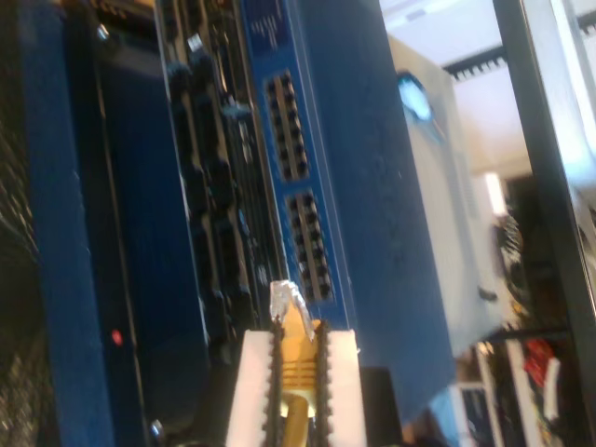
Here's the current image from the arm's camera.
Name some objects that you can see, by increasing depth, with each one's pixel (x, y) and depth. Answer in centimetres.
blue network switch: [354, 230]; 46.1 cm
red object: [116, 337]; 54.4 cm
red object: [540, 353]; 249.9 cm

